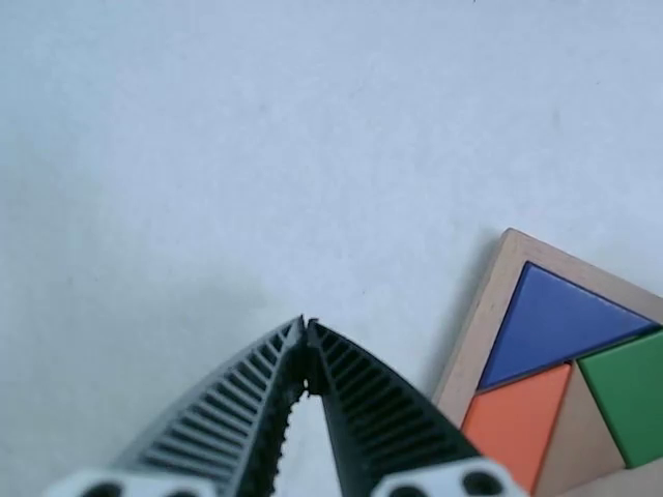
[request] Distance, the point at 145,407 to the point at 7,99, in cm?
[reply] 13.5
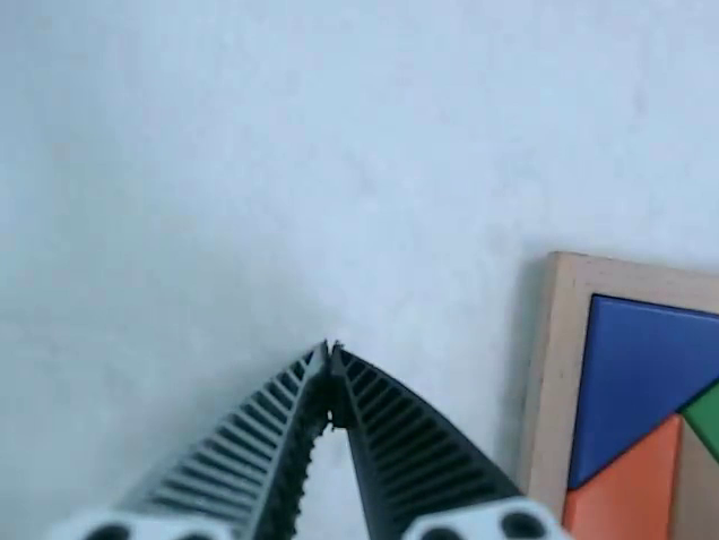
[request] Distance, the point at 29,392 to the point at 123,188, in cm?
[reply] 5.8
